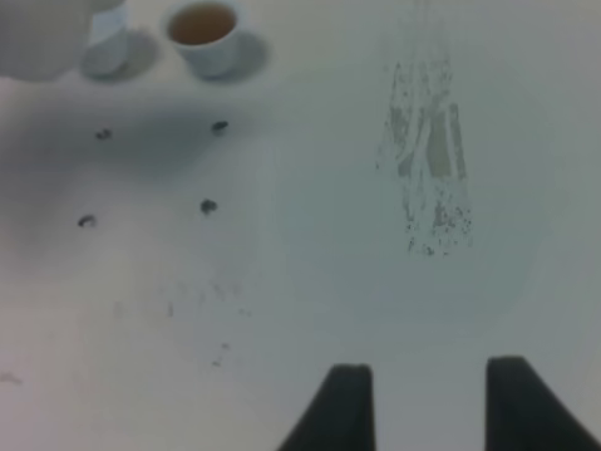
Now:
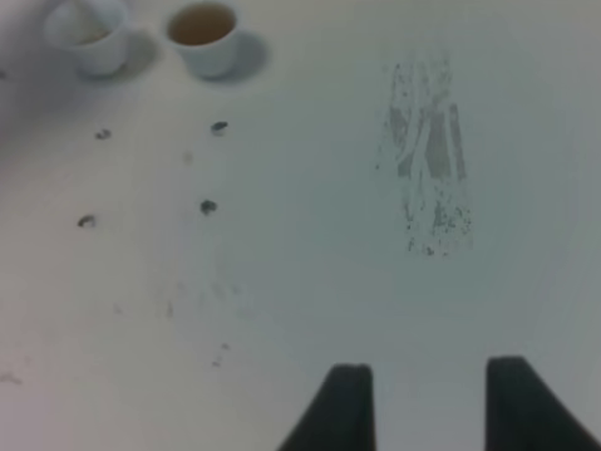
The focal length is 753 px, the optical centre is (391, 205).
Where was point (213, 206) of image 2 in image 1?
[214, 206]
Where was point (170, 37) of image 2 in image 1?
[170, 36]
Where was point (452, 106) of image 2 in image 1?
[452, 105]
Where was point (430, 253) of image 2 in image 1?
[430, 252]
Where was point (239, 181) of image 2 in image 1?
[239, 181]
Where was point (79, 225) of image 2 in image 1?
[79, 225]
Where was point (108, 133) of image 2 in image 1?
[108, 133]
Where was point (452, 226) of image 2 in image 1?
[452, 226]
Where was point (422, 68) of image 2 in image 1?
[422, 67]
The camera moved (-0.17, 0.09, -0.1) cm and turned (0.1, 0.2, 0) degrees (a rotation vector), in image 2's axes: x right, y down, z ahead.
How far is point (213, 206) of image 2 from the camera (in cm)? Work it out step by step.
In image 1: (214, 206)
Lens distortion: small
Without the rotation = (214, 206) rotated by (-0.1, -0.2, 0) degrees = (211, 207)
Parallax in x = 211 - 213 = -2 px, too small to triangulate
Estimated depth ≈ 45.9 cm
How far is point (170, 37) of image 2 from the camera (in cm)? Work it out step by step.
In image 1: (170, 36)
Lens distortion: small
Without the rotation = (170, 36) rotated by (-0.1, -0.2, 0) degrees = (167, 37)
Parallax in x = 167 - 170 = -3 px, too small to triangulate
Estimated depth ≈ 50.7 cm
